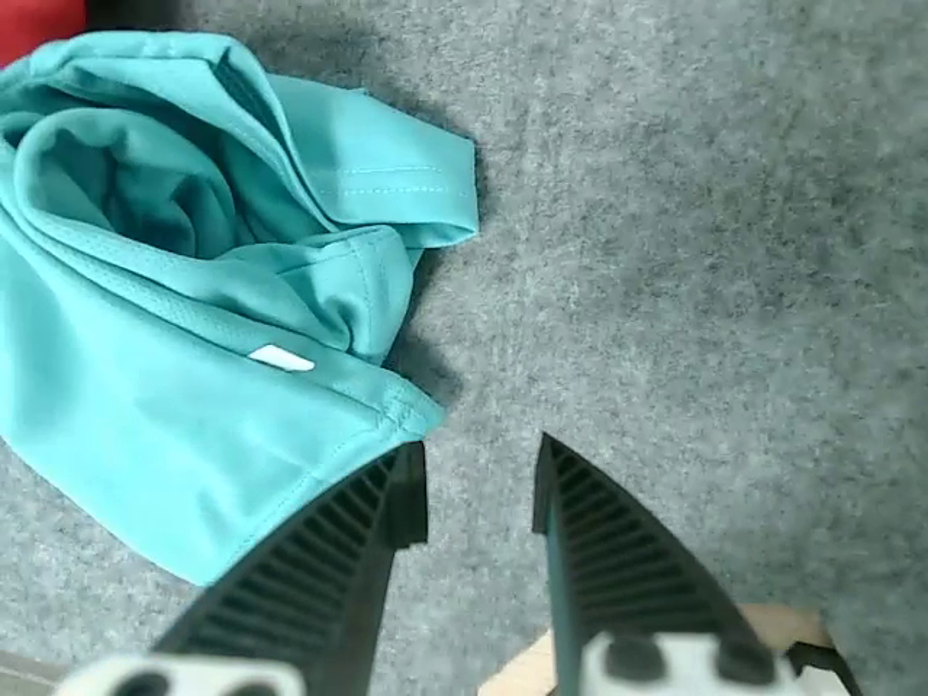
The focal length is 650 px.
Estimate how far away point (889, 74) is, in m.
0.20
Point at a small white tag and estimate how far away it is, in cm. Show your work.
Location: (268, 354)
Endpoints: (255, 349), (313, 368)
Apparent span = √((313 - 255)² + (368 - 349)²) = 61 px
True span ≈ 1.7 cm
Depth = focal length × true span / apparent span = 650 × 1.7 / 61 = 18.1 cm
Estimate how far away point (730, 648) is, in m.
0.08
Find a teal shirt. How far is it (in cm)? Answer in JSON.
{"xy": [208, 209], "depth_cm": 19.7}
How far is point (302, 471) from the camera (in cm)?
22.4
